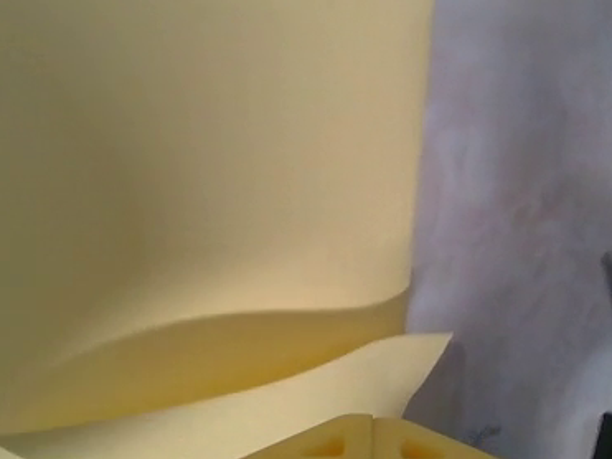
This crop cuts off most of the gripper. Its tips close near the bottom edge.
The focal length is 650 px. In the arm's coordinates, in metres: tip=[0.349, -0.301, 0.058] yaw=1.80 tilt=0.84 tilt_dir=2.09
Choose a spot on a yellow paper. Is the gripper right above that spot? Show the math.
Yellow paper: pixel (172, 5)
Where the gripper would land: (211, 358)
Error right in the picture ≈ -0.004 m
Error up in the picture ≈ 0.063 m
Picture right, in the arm's axes = (cos(yaw), sin(yaw)) = (cos(1.80), sin(1.80)) = (-0.227, 0.974)
Picture up, in the arm's axes = (-sin(yaw), cos(yaw)) = (-0.974, -0.227)
Move = error right * picture right + error up * picture up = -0.004 * (-0.227, 0.974) + 0.063 * (-0.974, -0.227) = (-0.060, -0.018) m
New position = tip + move = (0.349, -0.301) + (-0.060, -0.018) = (0.289, -0.319) m
Length of the move = sqrt((-0.060)^2 + (-0.018)^2) = 0.063 m
Lined up (within 0.02 m)? 0.063 >= 0.02, so no
